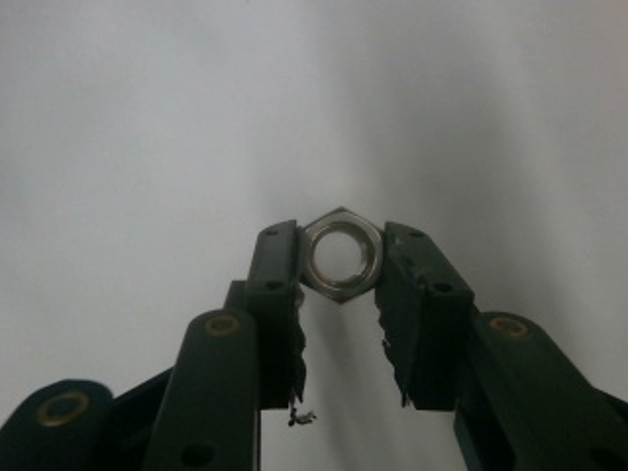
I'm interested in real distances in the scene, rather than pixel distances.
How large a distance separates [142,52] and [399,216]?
0.104m

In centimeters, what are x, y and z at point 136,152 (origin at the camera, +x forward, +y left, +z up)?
(14.0, 5.9, 2.8)

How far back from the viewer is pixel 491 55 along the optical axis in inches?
5.85

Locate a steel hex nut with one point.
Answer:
[344, 254]

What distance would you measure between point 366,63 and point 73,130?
10.1cm

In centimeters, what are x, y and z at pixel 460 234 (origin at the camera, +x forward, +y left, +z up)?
(14.2, -4.8, 0.0)

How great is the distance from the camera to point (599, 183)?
0.146m

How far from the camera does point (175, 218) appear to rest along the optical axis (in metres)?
0.138

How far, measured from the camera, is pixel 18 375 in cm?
13.1

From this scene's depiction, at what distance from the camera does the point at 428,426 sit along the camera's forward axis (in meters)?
0.135

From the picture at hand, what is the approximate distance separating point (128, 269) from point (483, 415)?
112 millimetres

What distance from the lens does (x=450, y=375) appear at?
77mm

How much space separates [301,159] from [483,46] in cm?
7.5

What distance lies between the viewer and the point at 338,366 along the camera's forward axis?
5.36 inches

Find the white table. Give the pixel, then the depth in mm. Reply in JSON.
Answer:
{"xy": [81, 148], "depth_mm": 139}

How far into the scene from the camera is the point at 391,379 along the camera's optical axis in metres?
0.136
